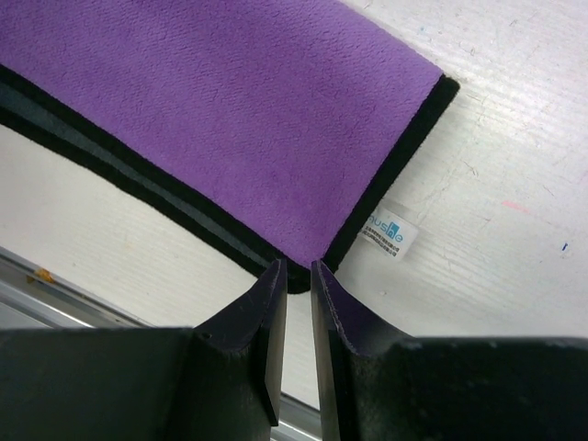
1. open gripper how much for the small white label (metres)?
0.027 m
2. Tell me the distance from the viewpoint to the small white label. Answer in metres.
0.201 m
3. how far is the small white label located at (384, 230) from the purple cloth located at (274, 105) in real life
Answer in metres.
0.090 m
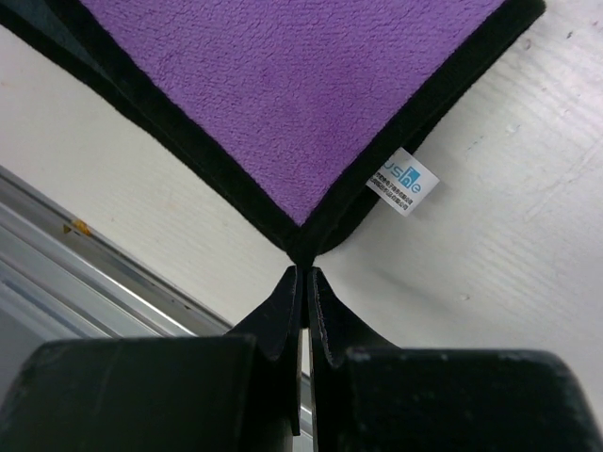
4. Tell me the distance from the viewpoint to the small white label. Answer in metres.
0.153 m
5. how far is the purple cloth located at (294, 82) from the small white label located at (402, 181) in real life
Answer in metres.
0.060 m
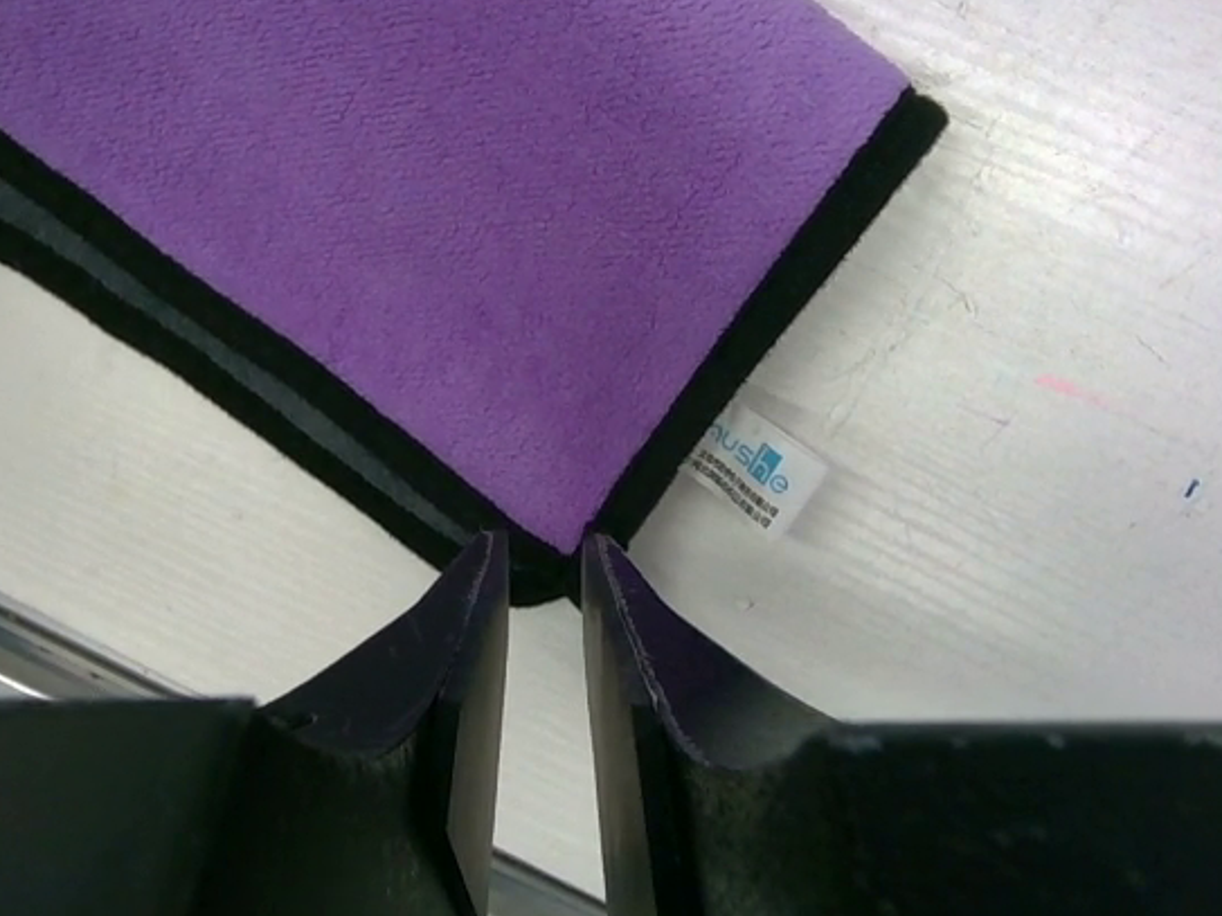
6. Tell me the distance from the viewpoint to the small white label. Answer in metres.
0.201 m
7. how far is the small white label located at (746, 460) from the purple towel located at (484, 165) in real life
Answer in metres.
0.087 m
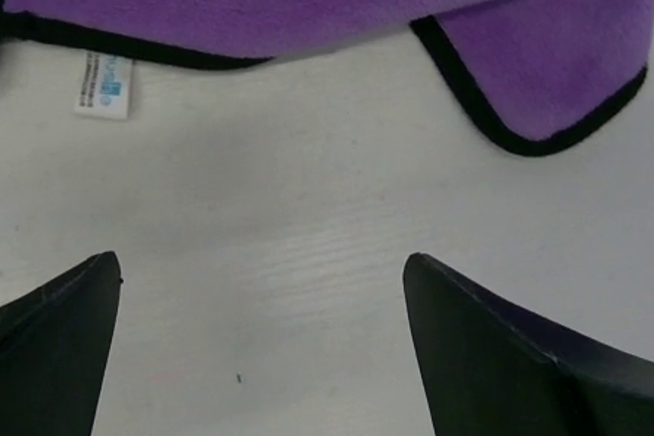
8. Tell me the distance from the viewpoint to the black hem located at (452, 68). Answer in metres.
0.239 m
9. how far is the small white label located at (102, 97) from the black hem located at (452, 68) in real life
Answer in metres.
0.143 m
